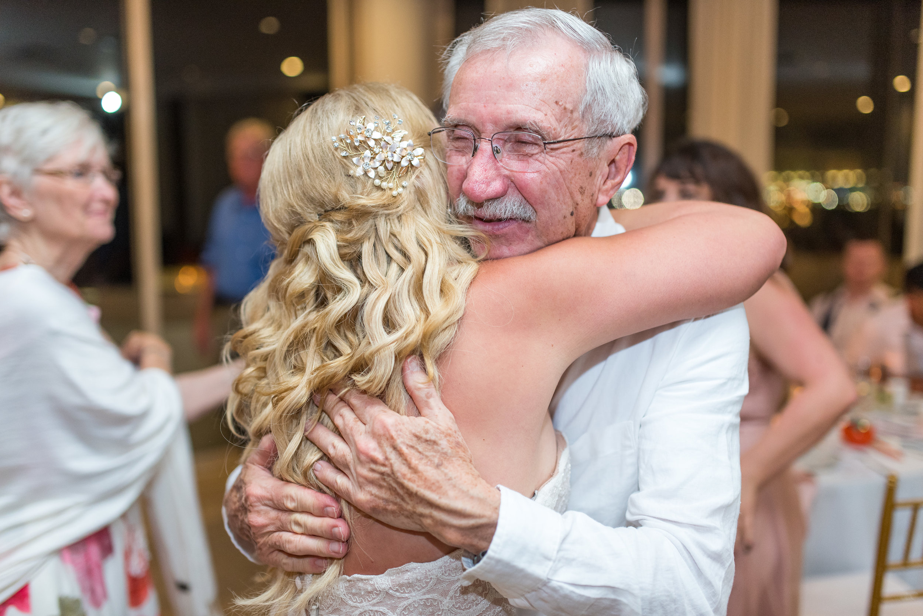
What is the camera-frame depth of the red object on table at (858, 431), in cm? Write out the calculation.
Opposite edges: (841, 431), (874, 431)
Real size across the line of sight ≈ 14.5 cm
Size in the image = 874 - 841 = 33 px
Focal length ≈ 660 px
Distance from the camera = focal length · real size / size in the image = 660 · 14.5 / 33 = 290.0 cm
